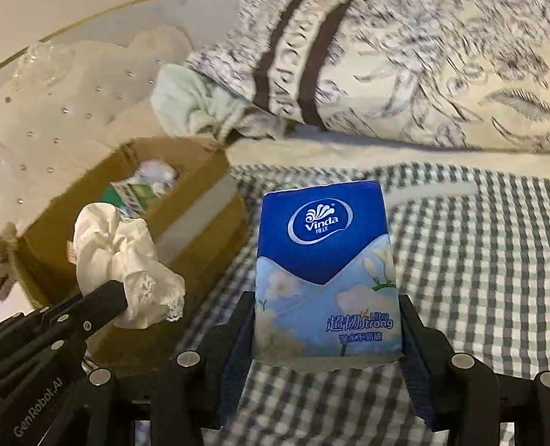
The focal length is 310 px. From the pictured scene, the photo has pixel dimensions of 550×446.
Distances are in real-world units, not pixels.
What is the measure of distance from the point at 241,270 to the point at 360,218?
29.4 centimetres

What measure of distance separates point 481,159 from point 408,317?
1.419 ft

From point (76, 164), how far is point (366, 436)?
0.739 m

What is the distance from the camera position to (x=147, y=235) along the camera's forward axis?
18.9 centimetres

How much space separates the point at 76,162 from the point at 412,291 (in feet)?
2.380

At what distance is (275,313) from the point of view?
10.4 centimetres

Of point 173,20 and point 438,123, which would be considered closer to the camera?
point 438,123

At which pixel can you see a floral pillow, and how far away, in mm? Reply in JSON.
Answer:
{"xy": [503, 73], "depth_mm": 340}

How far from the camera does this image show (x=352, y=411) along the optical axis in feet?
0.708

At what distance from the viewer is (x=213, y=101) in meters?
0.662

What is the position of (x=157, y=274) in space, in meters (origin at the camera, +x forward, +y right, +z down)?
(0.166, -0.067, 0.028)

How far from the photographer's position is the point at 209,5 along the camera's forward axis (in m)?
1.265

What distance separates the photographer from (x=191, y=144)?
381mm

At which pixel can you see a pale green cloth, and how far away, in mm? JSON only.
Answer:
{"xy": [189, 103], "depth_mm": 656}

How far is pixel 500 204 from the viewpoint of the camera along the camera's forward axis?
0.321 m

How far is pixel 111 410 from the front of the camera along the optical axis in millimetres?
59

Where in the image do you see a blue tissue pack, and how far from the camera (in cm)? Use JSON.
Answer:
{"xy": [325, 270], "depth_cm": 10.7}

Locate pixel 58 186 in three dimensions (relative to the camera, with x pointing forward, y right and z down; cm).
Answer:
(56.7, -48.6, -7.6)

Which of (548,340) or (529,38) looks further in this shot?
(529,38)

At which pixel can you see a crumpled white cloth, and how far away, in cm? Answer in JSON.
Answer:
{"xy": [123, 265], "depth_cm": 16.0}

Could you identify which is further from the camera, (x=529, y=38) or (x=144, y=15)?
(x=144, y=15)

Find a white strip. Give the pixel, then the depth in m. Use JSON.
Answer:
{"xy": [427, 191], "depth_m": 0.377}

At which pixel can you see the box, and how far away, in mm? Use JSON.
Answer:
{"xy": [194, 204], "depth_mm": 328}
